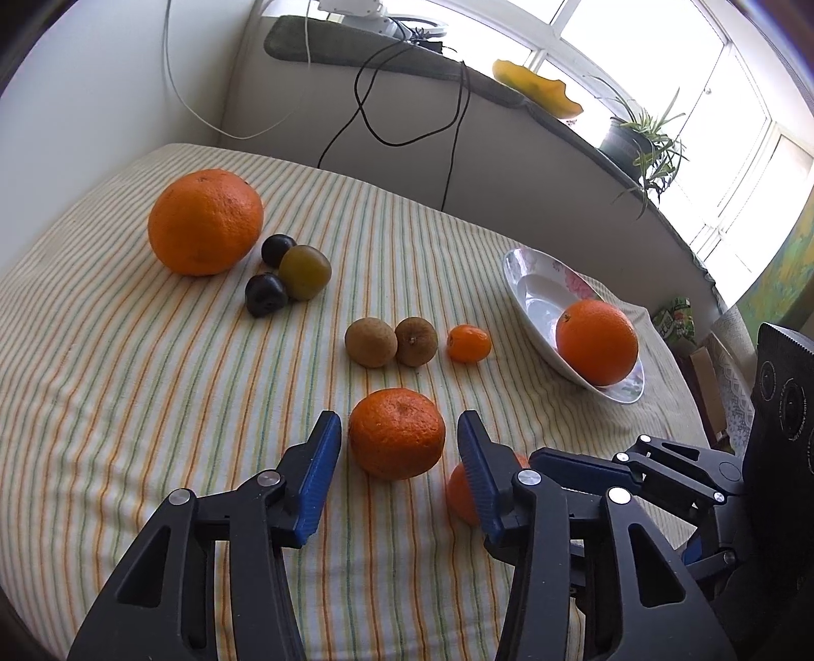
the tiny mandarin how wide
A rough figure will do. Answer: 0.03 meters.
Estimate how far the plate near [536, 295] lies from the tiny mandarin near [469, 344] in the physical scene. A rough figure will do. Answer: 0.14 meters.
